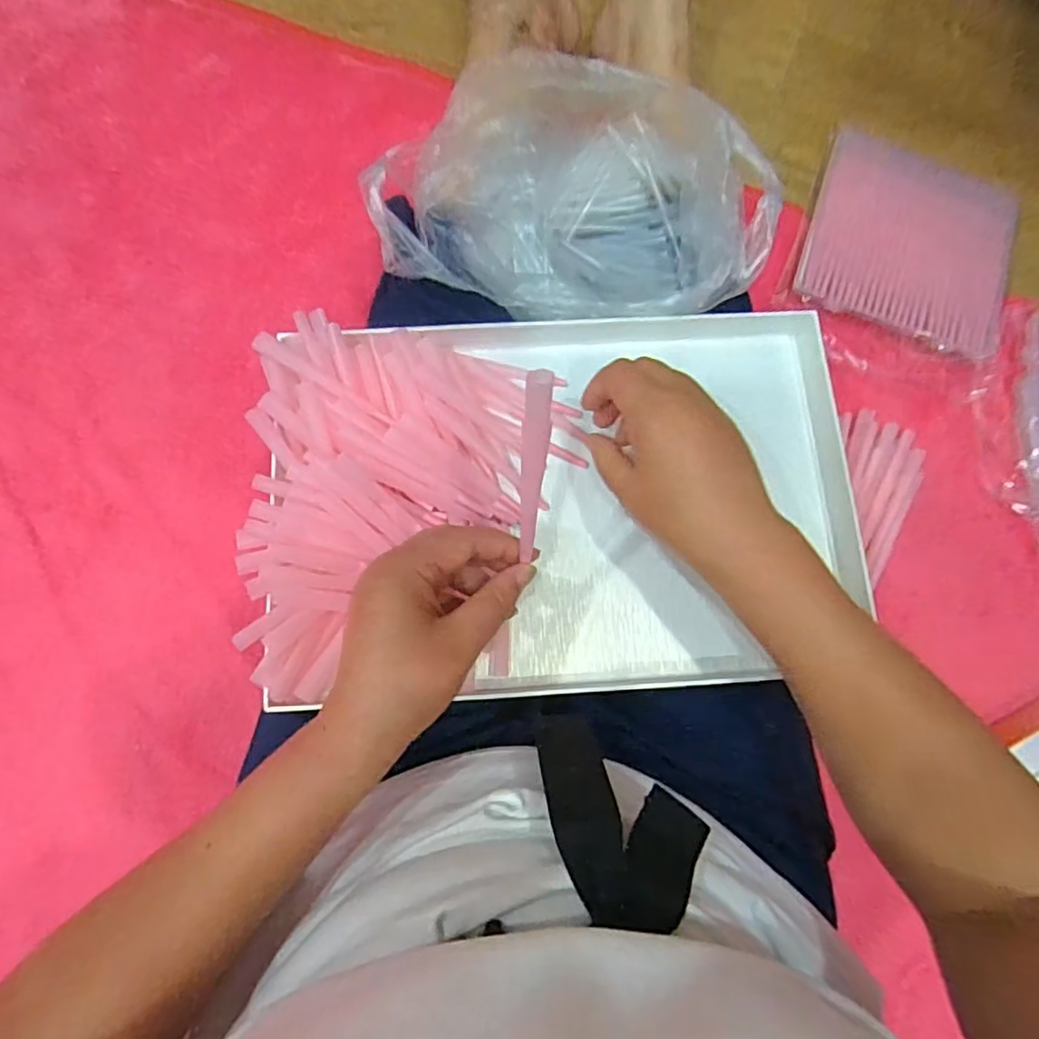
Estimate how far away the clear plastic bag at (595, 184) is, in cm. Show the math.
Endpoints: (380, 158), (759, 271)
Actual span ≈ 30.1 cm
Span in the image = √((759 - 380)² + (271 - 158)²) = 395 px
Focal length ≈ 620 px
Distance = focal length × actual span / span in the image = 620 × 30.1 / 395 = 47.2 cm
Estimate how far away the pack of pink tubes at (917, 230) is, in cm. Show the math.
Endpoints: (810, 215), (1007, 287)
Actual span ≈ 21.1 cm
Span in the image = √((1007 - 810)² + (287 - 215)²) = 210 px
Distance = focal length × actual span / span in the image = 620 × 21.1 / 210 = 62.3 cm
